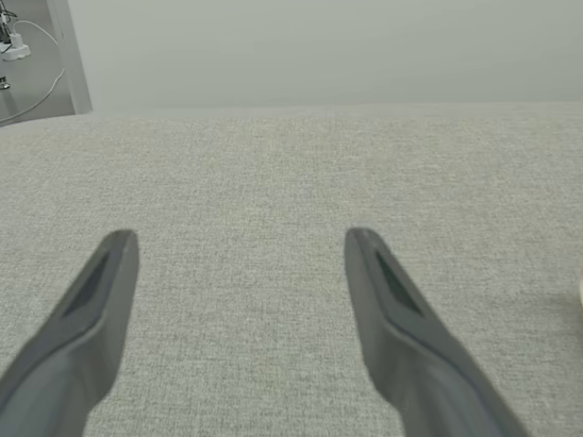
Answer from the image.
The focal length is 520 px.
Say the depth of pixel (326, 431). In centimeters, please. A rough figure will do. About 21 centimeters
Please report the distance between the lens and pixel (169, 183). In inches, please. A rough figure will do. About 14 inches
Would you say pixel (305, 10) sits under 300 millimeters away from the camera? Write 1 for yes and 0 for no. 0
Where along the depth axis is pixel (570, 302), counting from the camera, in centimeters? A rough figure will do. About 26 centimeters
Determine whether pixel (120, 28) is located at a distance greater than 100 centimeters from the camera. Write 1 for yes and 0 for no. 0
